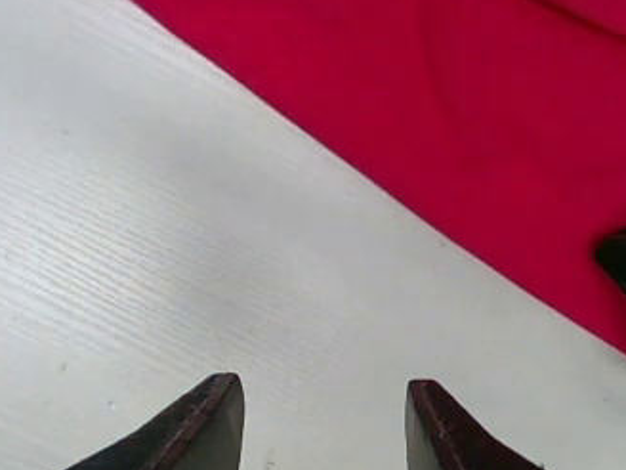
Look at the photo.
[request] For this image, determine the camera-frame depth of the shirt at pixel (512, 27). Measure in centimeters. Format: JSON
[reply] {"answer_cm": 30.0}
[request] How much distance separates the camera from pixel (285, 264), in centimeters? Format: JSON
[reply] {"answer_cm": 31.3}
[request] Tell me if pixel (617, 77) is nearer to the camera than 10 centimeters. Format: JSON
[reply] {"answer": false}
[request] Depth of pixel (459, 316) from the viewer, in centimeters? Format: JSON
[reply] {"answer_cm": 32.3}
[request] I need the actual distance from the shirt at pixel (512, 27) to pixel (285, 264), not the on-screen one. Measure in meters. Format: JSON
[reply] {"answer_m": 0.131}
